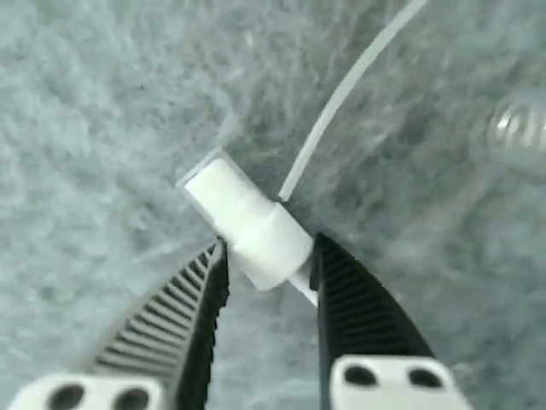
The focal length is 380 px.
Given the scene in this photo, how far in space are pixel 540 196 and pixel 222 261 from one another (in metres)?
0.096

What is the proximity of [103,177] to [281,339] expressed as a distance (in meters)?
0.082

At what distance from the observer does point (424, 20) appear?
0.105 meters

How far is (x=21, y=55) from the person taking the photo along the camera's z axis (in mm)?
111

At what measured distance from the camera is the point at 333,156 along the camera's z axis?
4.53 inches

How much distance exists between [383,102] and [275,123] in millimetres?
31

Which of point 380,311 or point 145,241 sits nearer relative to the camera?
point 380,311

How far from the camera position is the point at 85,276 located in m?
0.131

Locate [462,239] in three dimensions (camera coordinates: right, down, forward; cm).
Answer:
(5.9, 1.0, 11.9)

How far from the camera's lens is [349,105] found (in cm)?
11.1

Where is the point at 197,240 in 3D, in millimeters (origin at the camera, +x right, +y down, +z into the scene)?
(-25, 11, 128)

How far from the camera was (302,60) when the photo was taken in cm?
10.9

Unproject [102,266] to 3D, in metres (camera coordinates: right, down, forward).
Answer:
(-0.057, 0.020, 0.130)

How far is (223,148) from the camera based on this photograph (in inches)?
4.65

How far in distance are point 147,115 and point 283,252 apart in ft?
0.192

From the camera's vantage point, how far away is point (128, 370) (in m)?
0.078

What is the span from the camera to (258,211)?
0.119 m

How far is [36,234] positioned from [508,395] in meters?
0.171

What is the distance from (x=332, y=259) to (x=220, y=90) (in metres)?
0.060

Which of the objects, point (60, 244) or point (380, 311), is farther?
point (60, 244)
